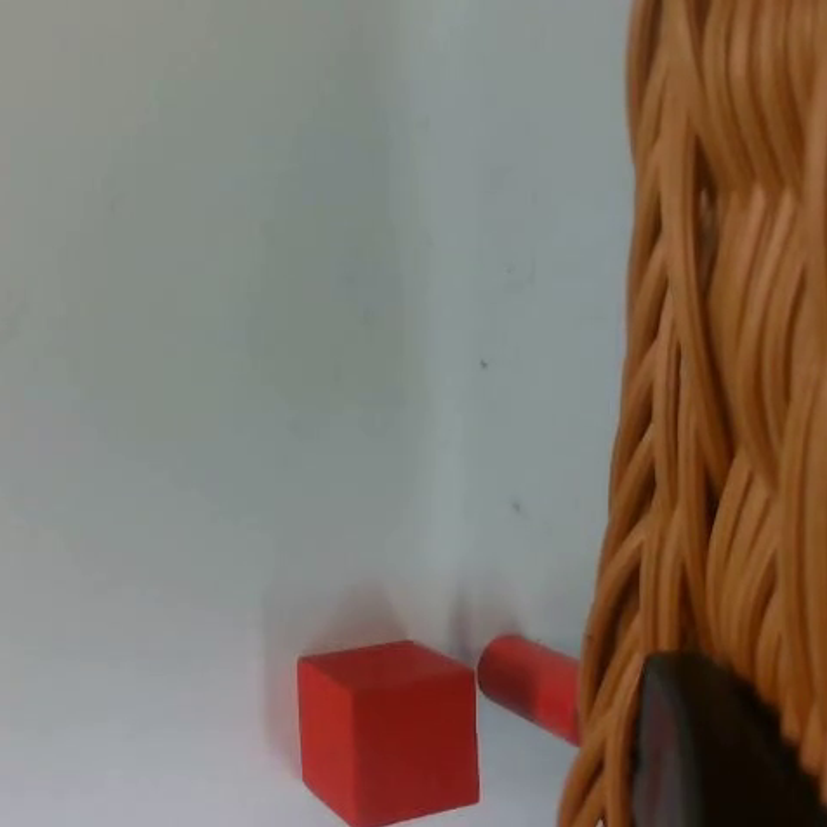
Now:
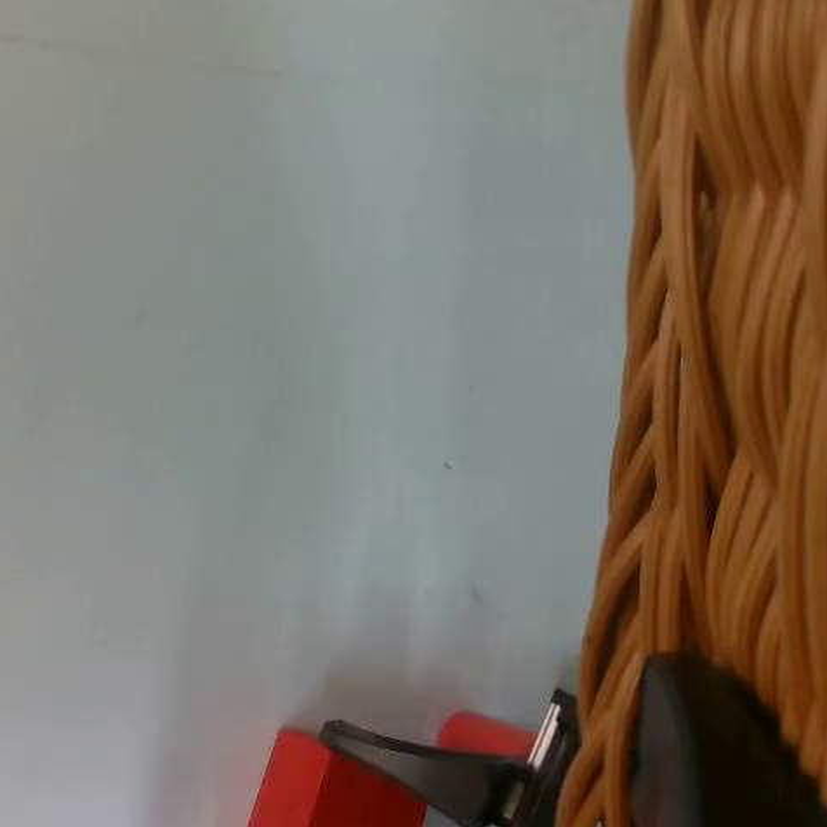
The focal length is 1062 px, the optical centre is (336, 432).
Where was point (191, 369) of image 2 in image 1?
[182, 267]
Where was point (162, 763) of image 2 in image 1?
[175, 713]
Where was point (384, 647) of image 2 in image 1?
[418, 569]
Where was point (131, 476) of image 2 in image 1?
[119, 398]
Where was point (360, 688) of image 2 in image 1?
[392, 616]
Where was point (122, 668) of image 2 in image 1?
[123, 613]
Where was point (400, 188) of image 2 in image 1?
[421, 29]
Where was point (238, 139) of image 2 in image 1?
out of view
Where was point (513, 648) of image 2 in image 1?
[561, 561]
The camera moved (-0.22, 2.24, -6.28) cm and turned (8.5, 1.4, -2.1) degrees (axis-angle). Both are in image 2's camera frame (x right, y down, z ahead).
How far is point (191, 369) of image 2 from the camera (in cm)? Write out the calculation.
In image 1: (182, 267)
Lens distortion: small
Corrected for the turn = (182, 267) rotated by (-8.5, -1.4, 2.1) degrees = (161, 420)
Parallax in y = 420 - 369 = 51 px
Pixels from centre = 420 - 432 = -12 px
Depth = (focal length · move down - pixels from centre · move ahead) / parallax = (1062 · 2.24 - (-12) · (-6.28)) / 51 = (2378.88 - 75.36) / 51 = 2303.52 / 51 = 45.2 cm
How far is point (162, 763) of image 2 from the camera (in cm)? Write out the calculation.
In image 1: (175, 713)
Lens distortion: small
Corrected for the turn = (175, 713) rotated by (-8.5, -1.4, 2.1) degrees = (125, 884)
Parallax in y = 884 - 763 = 121 px
Pixels from centre = 884 - 432 = 452 px
Depth = (focal length · move down - pixels from centre · move ahead) / parallax = (1062 · 2.24 - 452 · (-6.28)) / 121 = (2378.88 - (-2838.56)) / 121 = 5217.44 / 121 = 43.1 cm
